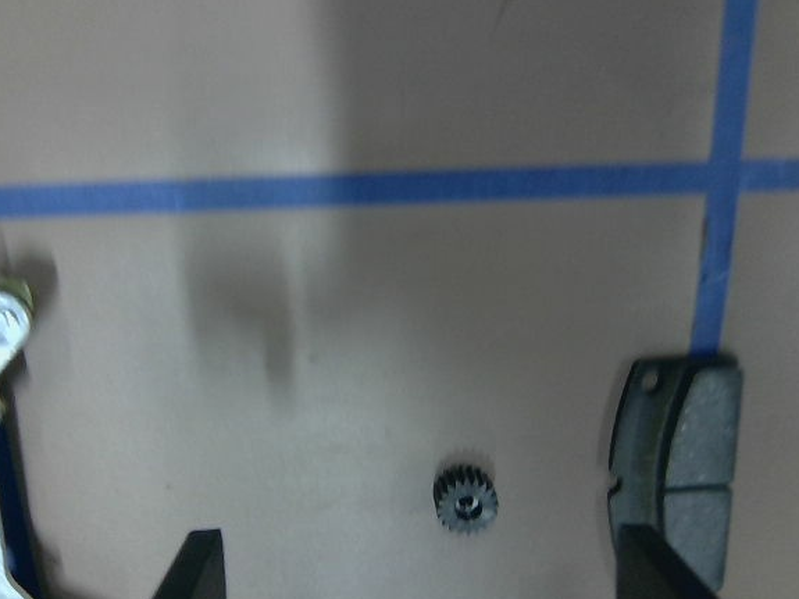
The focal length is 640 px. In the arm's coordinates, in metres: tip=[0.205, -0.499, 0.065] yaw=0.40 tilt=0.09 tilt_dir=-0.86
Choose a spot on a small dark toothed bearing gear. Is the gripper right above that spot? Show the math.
Small dark toothed bearing gear: at (466, 501)
Going straight down, the gripper lands at: (398, 437)
Offset right in the image ≈ 0.023 m
Offset up in the image ≈ -0.023 m
Image right, in the arm's axes = (cos(yaw), sin(yaw)) = (cos(0.40), sin(0.40)) = (0.921, 0.389)
Image up, in the arm's axes = (-sin(yaw), cos(yaw)) = (-0.389, 0.921)
Move = offset right × image right + offset up × image up = 0.023 × (0.921, 0.389) + (-0.023) × (-0.389, 0.921) = (0.030, -0.012) m
New position = tip + move = (0.205, -0.499) + (0.030, -0.012) = (0.235, -0.511) m
Distance to move = √(0.030² + (-0.012)²) = 0.032 m
Lined up (within 0.02 m)? 0.032 ≥ 0.02, so no
